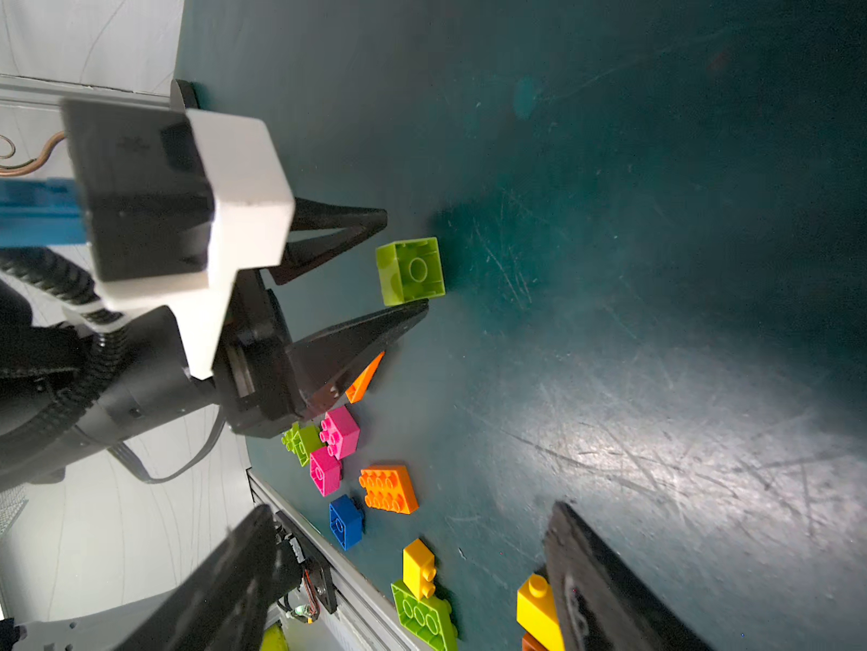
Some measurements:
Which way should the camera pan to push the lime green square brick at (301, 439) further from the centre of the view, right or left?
right
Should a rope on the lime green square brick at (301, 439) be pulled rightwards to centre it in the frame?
yes
